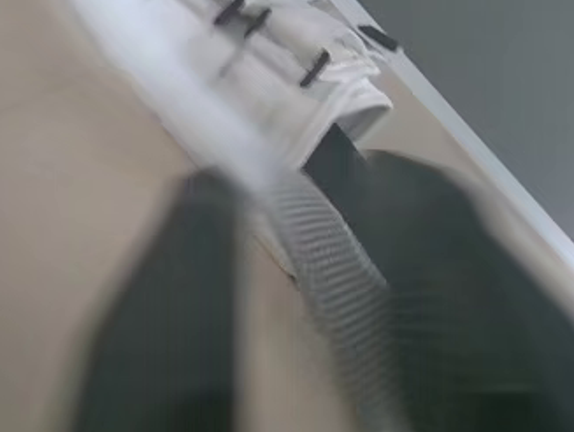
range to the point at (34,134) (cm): 21.1
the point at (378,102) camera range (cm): 30.8
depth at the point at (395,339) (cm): 7.4
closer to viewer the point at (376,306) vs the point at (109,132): point at (376,306)
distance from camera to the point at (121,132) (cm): 24.9
